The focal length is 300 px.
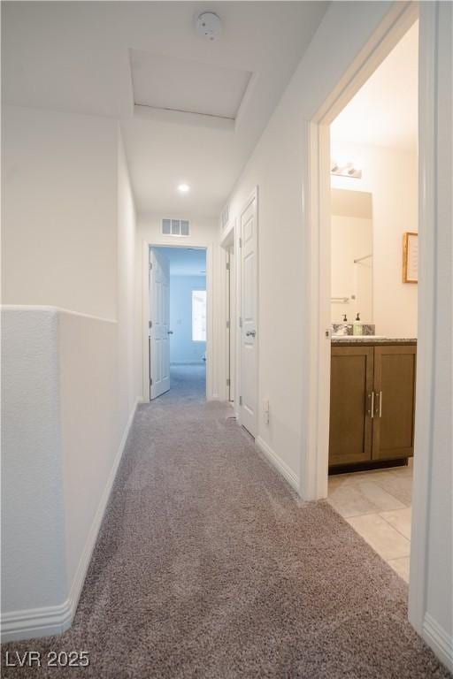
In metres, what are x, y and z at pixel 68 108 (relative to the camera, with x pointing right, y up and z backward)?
(-1.08, 1.58, -2.03)

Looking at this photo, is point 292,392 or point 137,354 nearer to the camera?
point 292,392

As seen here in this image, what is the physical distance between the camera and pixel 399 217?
2.47 m

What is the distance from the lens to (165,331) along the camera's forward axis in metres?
4.64

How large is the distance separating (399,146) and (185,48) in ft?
5.97

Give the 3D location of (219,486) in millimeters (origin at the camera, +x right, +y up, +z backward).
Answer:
(-40, -878, -1772)

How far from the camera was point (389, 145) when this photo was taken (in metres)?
2.40

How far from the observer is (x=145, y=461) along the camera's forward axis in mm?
2113

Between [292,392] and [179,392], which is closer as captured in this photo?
[292,392]

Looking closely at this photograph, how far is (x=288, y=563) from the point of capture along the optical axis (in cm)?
118

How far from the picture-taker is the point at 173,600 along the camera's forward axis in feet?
3.33

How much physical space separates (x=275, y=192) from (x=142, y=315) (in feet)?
7.79

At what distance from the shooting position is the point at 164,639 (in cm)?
89

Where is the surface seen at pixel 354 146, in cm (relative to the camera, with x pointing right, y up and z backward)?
(103, 155, -238)

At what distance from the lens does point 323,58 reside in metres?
1.42

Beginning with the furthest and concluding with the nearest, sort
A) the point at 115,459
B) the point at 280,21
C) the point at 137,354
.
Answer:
the point at 137,354 → the point at 115,459 → the point at 280,21

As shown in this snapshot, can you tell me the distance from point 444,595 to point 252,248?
2.33m

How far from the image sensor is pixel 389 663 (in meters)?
0.83

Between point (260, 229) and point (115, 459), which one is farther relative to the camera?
point (260, 229)

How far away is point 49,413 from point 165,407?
2.82 meters

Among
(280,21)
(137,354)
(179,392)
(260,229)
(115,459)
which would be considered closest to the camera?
(280,21)

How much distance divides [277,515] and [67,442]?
3.56 ft

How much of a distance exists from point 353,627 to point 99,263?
228 centimetres
